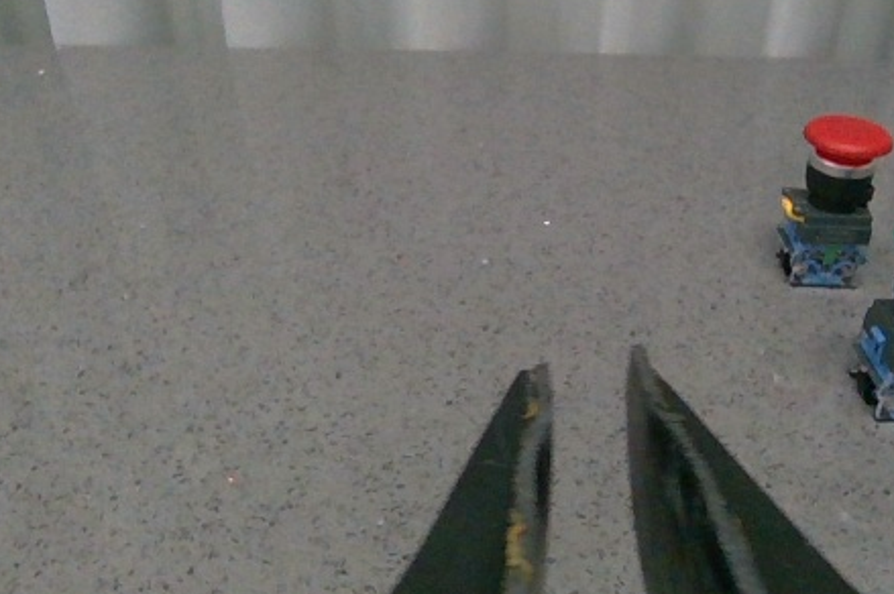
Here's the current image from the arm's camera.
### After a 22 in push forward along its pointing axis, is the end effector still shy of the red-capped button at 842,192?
no

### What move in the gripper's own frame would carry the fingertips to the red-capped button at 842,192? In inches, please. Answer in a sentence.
Move 5.8 in to the right, 4.1 in down and 9.6 in forward.

